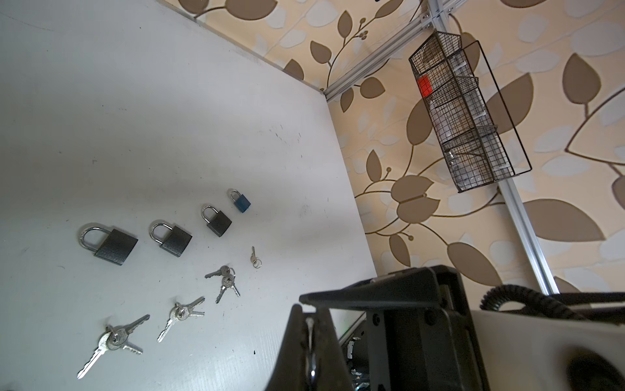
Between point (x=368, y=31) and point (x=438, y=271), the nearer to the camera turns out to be point (x=438, y=271).
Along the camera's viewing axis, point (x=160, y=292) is 29 centimeters out.
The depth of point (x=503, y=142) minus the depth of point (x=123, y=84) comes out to 25 centimeters.
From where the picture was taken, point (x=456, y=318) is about 12 centimeters away.
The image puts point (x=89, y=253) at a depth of 25 centimeters.
